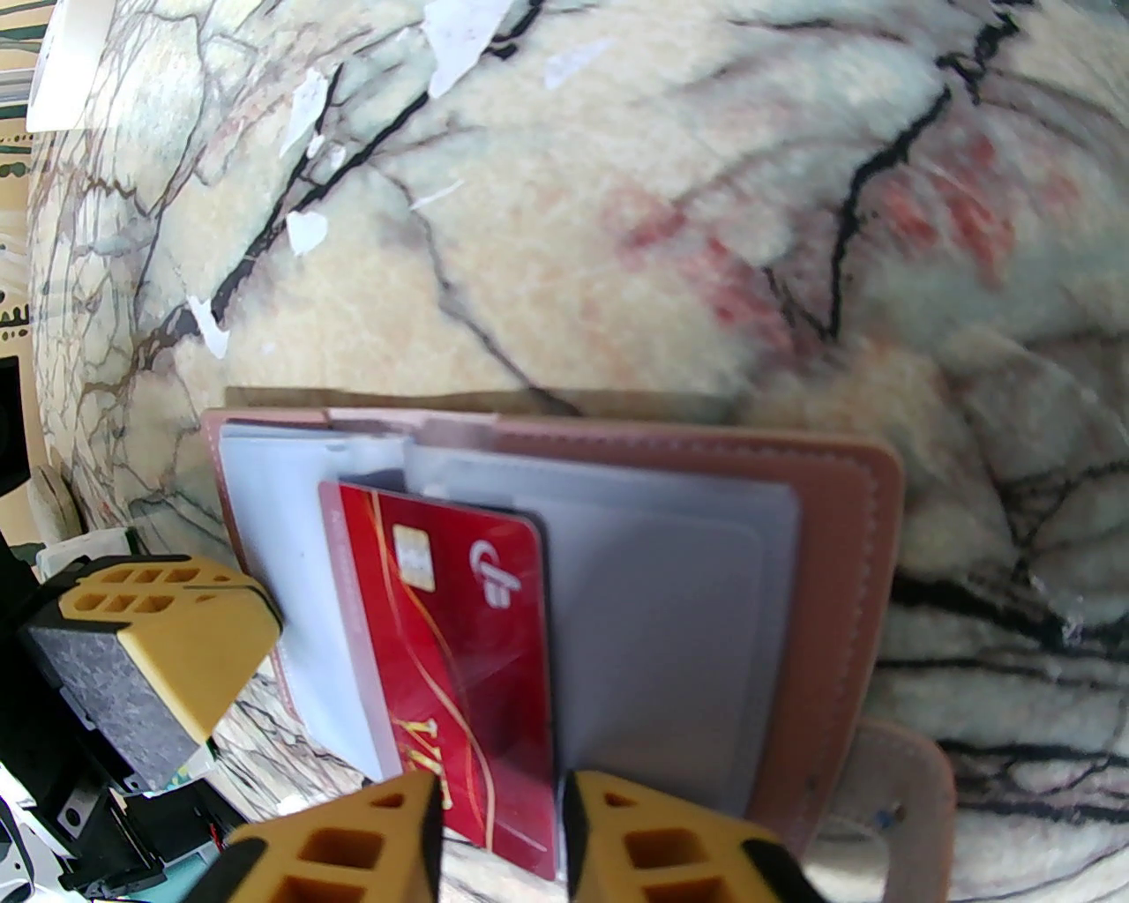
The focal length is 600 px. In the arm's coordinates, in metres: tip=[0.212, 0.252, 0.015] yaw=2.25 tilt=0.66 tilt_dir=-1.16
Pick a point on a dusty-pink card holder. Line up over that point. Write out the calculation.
Dusty-pink card holder: at (846, 563)
Going straight down, the gripper lands at: (542, 731)
Error right in the image ≈ 0.040 m
Error up in the image ≈ 0.041 m
Image right, in the arm's axes = (cos(yaw), sin(yaw)) = (cos(2.25), sin(2.25)) = (-0.628, 0.778)
Image up, in the arm's axes = (-sin(yaw), cos(yaw)) = (-0.778, -0.628)
Move = error right × image right + error up × image up = 0.040 × (-0.628, 0.778) + 0.041 × (-0.778, -0.628) = (-0.057, 0.005) m
New position = tip + move = (0.212, 0.252) + (-0.057, 0.005) = (0.155, 0.257) m
Length of the move = √((-0.057)² + 0.005²) = 0.057 m
Lined up before the move (within 0.02 m)? 0.057 ≥ 0.02, so no
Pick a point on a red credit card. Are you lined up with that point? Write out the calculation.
Red credit card: at (459, 635)
Going straight down, the gripper lands at: (542, 731)
Error right in the image ≈ -0.019 m
Error up in the image ≈ 0.014 m
Image right, in the arm's axes = (cos(yaw), sin(yaw)) = (cos(2.25), sin(2.25)) = (-0.628, 0.778)
Image up, in the arm's axes = (-sin(yaw), cos(yaw)) = (-0.778, -0.628)
Move = error right × image right + error up × image up = -0.019 × (-0.628, 0.778) + 0.014 × (-0.778, -0.628) = (0.001, -0.024) m
New position = tip + move = (0.212, 0.252) + (0.001, -0.024) = (0.213, 0.228) m
Length of the move = √(0.001² + (-0.024)²) = 0.024 m
Lined up (within 0.02 m)? 0.024 ≥ 0.02, so no
